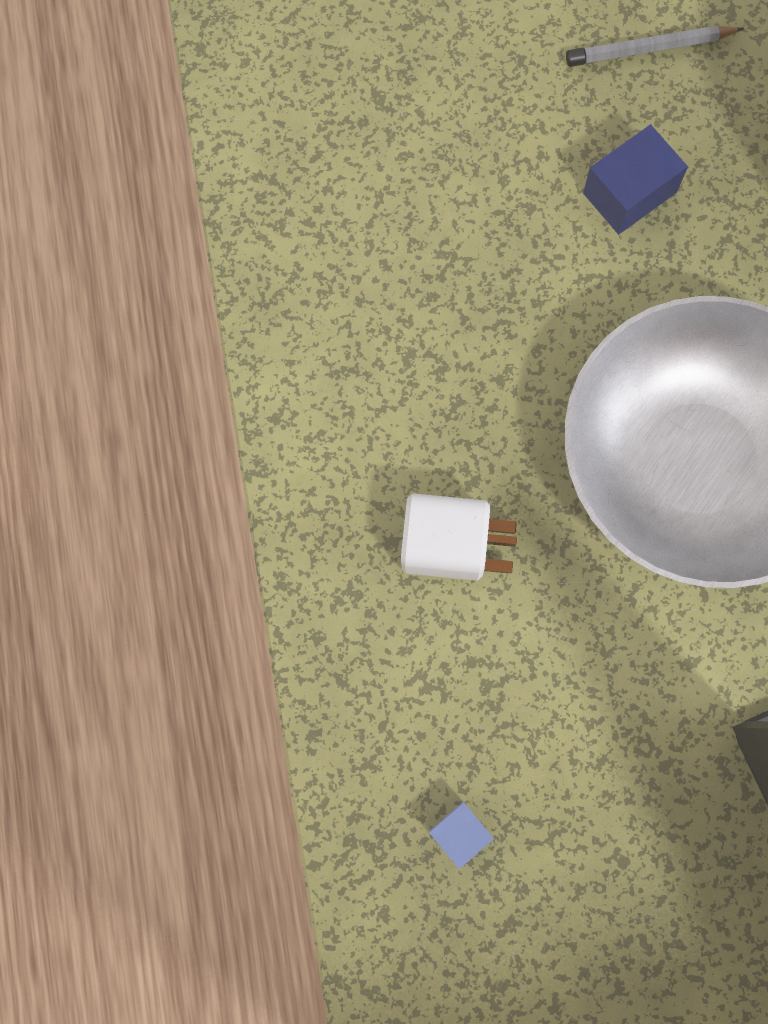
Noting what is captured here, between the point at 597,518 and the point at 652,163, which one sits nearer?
the point at 597,518

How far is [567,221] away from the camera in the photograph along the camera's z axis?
712 millimetres

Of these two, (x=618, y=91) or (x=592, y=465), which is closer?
(x=592, y=465)

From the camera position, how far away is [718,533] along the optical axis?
2.182ft

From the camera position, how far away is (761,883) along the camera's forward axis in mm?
632

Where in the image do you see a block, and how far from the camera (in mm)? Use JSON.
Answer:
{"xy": [634, 179], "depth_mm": 681}

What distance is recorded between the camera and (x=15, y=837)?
1489mm

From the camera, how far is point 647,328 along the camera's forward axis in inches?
26.02

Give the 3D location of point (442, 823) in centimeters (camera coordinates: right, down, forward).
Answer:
(3.0, 15.9, 62.2)

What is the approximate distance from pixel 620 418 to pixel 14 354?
3.736 ft

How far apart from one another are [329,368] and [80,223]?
42.27 inches

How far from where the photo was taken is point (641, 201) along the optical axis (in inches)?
26.80

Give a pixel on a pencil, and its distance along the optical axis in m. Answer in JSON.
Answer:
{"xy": [648, 44], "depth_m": 0.723}

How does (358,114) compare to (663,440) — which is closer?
(663,440)

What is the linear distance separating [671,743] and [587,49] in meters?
0.406

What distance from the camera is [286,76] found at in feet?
2.421

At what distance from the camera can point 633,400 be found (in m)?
0.679

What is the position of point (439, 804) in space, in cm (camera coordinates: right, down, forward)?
(2.9, 15.5, 64.6)

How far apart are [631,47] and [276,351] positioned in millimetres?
279
